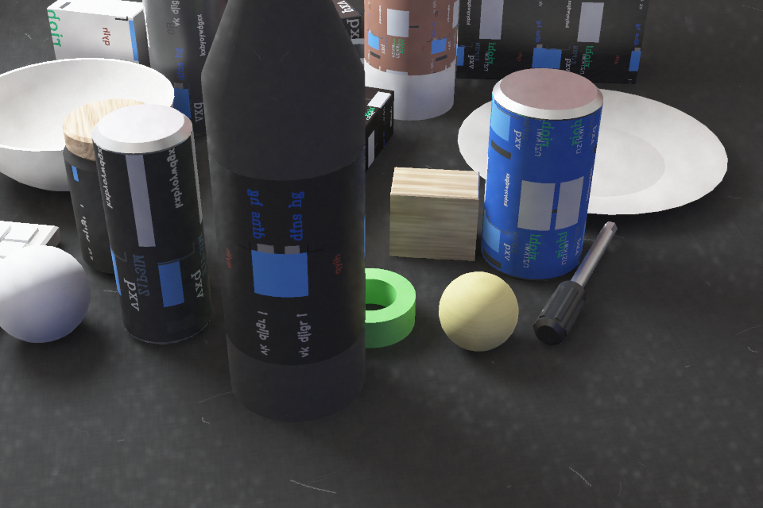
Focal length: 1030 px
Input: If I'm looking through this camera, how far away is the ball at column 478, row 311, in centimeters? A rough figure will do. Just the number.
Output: 58
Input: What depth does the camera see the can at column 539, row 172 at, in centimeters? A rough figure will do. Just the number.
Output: 61
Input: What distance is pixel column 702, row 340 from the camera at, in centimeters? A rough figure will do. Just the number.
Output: 61
